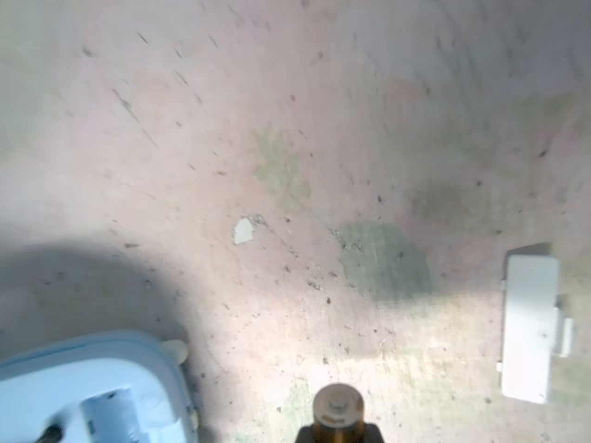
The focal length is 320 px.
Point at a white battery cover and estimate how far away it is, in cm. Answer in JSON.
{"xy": [529, 328], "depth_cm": 12.8}
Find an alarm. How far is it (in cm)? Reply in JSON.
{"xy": [38, 405], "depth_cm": 11.1}
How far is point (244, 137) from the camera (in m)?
0.134
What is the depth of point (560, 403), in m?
0.133
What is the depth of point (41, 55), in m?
0.142
